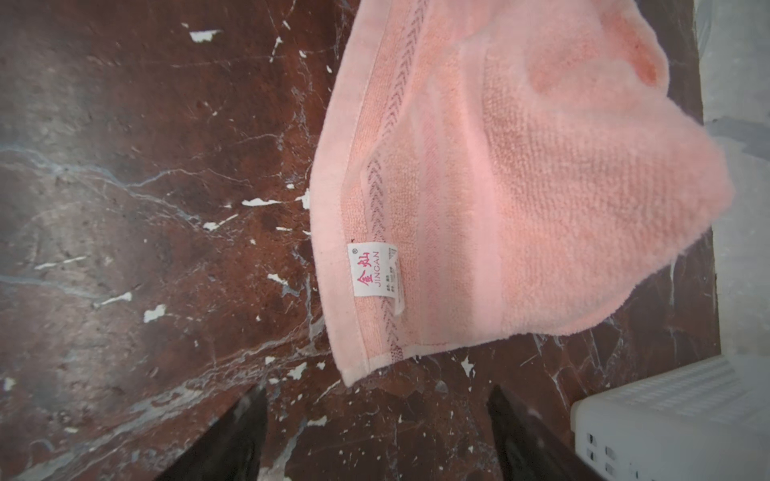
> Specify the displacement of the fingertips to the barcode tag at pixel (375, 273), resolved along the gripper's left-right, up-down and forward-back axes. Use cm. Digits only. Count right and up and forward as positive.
[0.2, 0.9, 6.0]
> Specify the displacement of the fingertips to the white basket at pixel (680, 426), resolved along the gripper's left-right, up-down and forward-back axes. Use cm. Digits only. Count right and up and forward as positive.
[18.5, -7.7, 3.5]
